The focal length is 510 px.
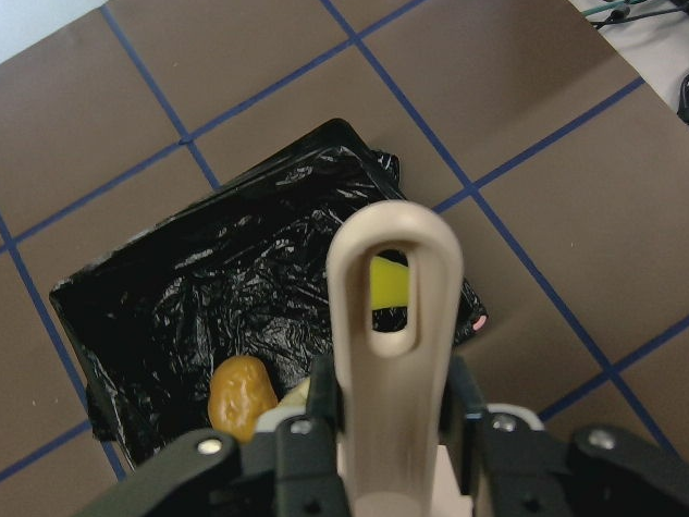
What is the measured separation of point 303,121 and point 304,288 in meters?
0.202

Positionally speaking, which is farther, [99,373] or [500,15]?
[500,15]

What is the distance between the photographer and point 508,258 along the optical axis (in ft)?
1.765

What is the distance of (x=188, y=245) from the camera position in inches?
19.98

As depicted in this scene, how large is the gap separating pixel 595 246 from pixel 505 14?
0.977 feet

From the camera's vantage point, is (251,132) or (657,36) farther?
(657,36)

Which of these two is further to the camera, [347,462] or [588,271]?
[588,271]

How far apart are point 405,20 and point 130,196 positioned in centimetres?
39.0

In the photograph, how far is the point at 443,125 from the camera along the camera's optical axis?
1.900ft

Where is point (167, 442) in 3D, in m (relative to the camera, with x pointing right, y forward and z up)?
(-0.156, 0.451, -0.162)

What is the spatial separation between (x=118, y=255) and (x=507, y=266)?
387mm

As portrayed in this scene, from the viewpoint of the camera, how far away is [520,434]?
0.105m

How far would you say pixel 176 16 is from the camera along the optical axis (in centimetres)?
64.6

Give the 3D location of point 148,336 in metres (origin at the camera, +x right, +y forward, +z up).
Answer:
(-0.203, 0.531, -0.081)

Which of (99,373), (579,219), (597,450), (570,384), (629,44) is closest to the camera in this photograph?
(597,450)

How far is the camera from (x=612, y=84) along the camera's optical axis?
57.1 centimetres

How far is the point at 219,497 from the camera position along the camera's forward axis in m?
0.099

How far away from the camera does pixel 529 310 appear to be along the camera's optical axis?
0.524 meters

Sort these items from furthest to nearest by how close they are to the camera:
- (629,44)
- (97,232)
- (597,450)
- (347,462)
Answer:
(629,44)
(97,232)
(347,462)
(597,450)

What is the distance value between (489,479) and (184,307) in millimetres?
489

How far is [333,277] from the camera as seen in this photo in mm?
122

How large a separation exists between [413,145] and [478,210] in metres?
0.105

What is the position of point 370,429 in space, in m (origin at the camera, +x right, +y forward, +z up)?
(0.008, 0.157, -0.053)
